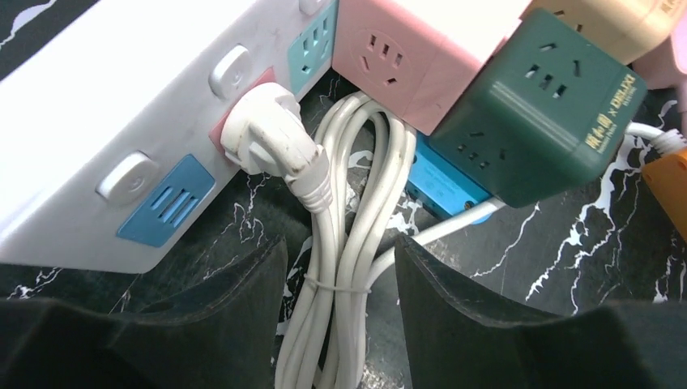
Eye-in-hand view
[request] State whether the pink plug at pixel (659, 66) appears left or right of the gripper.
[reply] Right.
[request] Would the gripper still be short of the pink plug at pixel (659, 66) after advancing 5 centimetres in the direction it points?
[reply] Yes.
